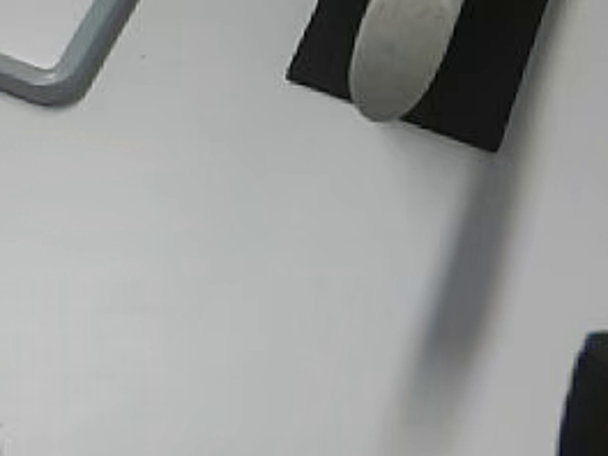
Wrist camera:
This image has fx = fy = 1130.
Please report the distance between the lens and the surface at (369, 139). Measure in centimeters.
About 38.6 cm from the camera.
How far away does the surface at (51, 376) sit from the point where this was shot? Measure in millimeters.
341 mm or so.
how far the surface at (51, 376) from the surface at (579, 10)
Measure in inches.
Roughly 9.0 in.
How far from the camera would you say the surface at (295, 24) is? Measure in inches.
That's 15.9 in.
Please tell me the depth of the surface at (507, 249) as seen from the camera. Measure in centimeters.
Depth: 37.2 cm.
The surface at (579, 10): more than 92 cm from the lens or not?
nope
